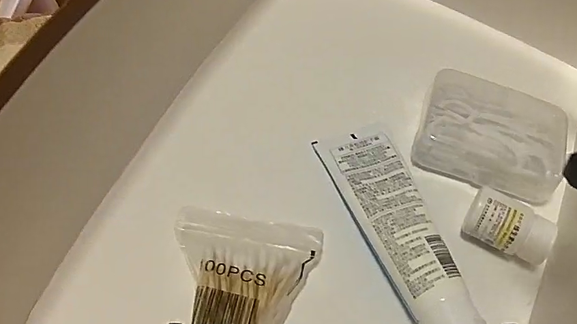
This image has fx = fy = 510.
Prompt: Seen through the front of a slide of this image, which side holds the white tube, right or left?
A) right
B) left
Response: A) right

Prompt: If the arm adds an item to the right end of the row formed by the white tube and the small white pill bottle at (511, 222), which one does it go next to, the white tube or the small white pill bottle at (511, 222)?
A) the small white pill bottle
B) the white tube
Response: A) the small white pill bottle

